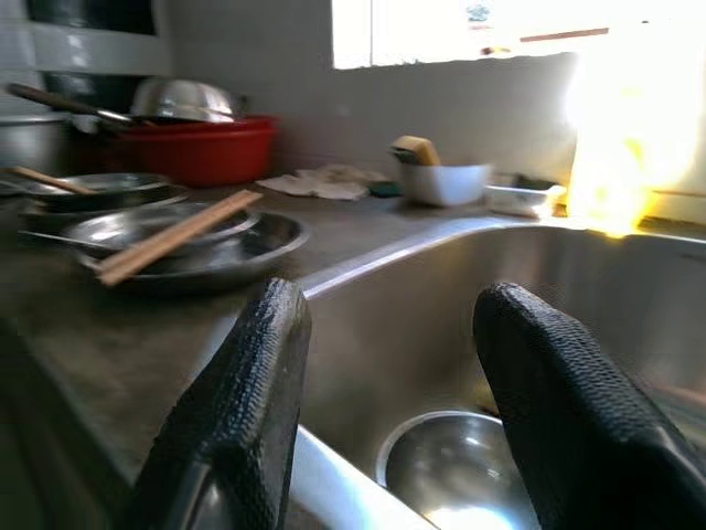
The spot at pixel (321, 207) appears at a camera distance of 64.1 cm.
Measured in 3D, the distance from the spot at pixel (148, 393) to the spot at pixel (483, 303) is 18.7 cm.
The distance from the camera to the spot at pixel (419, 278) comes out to 45.5 cm.
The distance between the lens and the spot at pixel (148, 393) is 22.0 cm.
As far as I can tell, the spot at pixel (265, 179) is 89.2 cm from the camera.
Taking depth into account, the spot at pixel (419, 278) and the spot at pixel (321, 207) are 23.7 cm apart.
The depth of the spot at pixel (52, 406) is 23.8 cm.
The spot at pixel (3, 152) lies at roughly 76.5 cm from the camera.
